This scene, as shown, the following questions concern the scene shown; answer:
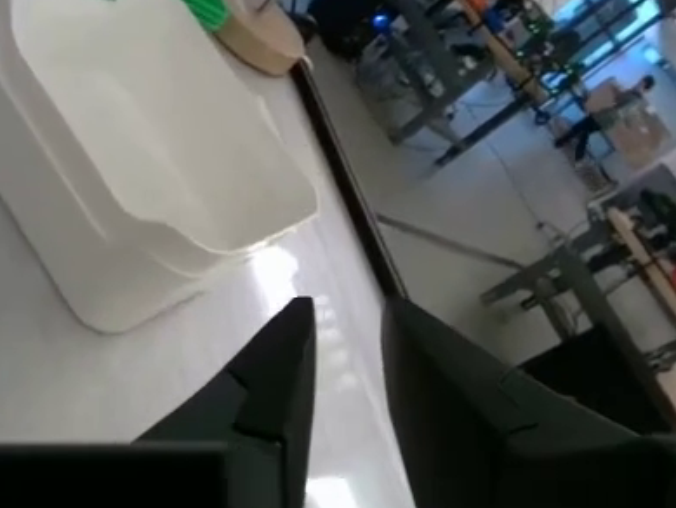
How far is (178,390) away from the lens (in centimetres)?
33.7

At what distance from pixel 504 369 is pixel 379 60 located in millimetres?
3998

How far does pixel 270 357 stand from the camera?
7.9 cm

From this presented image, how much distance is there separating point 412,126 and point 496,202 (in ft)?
3.984

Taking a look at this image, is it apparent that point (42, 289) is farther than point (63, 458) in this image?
Yes

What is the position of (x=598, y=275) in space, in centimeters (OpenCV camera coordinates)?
(143.5, 11.7, 320.8)

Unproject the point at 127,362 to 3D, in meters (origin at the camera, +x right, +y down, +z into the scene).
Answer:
(-0.121, 0.062, 0.321)

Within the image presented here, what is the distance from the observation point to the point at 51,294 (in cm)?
30.7

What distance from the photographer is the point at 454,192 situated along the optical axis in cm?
399.2

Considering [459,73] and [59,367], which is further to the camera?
[459,73]

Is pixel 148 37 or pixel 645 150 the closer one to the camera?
pixel 148 37

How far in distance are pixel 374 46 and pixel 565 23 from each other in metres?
1.518

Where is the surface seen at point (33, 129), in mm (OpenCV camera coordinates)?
(-158, -64, 283)

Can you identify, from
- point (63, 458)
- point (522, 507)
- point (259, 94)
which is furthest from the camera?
point (259, 94)

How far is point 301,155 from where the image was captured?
0.629 m

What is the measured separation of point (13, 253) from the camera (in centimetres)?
30.2

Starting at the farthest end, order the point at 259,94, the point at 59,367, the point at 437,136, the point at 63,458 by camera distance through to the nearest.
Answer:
1. the point at 437,136
2. the point at 259,94
3. the point at 59,367
4. the point at 63,458

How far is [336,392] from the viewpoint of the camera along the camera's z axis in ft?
1.467

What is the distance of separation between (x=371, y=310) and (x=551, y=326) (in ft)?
10.971

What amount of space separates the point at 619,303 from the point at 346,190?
294.0 centimetres

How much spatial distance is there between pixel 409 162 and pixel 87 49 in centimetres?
334.3

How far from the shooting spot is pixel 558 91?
4.430m

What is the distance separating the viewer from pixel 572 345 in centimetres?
268.5
